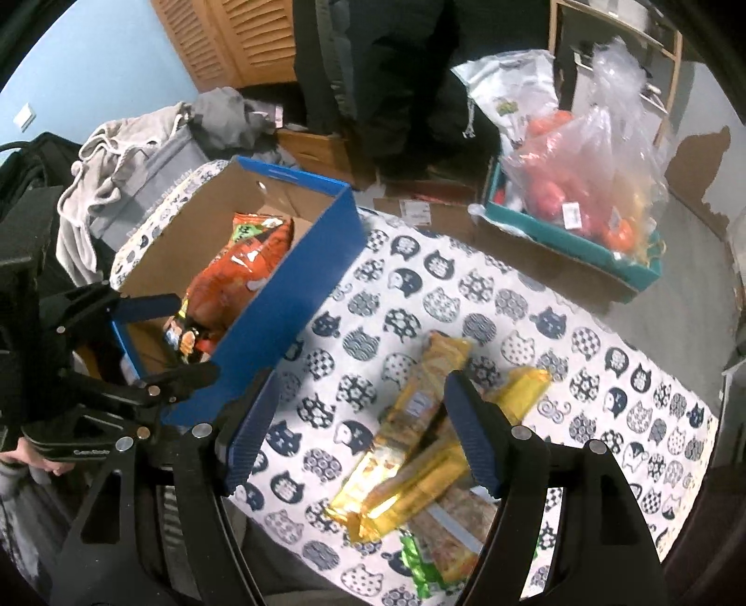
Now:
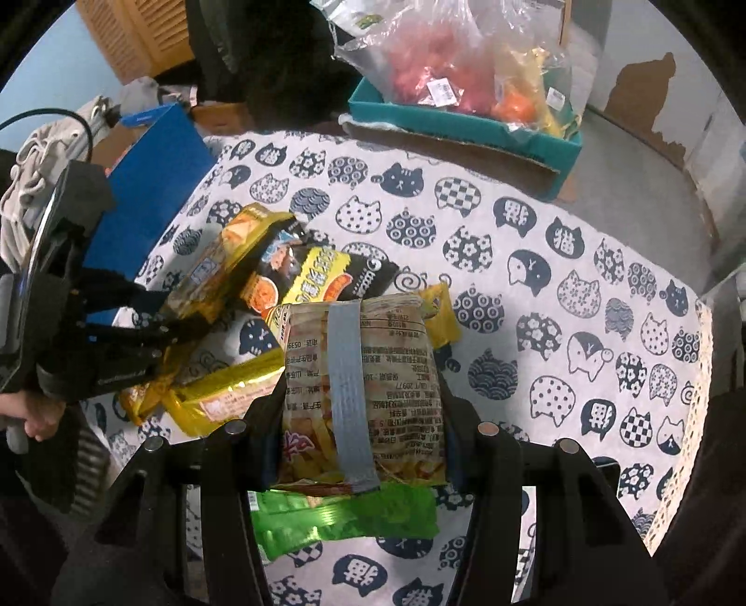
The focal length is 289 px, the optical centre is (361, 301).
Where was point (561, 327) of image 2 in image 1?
[624, 438]
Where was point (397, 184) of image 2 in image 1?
[548, 326]
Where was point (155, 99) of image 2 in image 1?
[242, 116]
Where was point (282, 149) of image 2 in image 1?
[450, 262]
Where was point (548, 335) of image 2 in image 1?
[615, 444]
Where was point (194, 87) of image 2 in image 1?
[279, 107]
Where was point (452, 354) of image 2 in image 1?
hidden
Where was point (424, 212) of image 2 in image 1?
[562, 354]
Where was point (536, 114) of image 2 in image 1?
[636, 245]
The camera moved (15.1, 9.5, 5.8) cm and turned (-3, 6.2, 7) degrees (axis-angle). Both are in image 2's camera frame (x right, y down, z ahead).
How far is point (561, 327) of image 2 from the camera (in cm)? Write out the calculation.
Match in image 1: (624, 438)
Lens distortion: too large to triangulate
Depth: about 18.7 cm
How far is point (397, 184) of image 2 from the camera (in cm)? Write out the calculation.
Match in image 1: (548, 326)
Lens distortion: too large to triangulate
Depth: about 24.3 cm
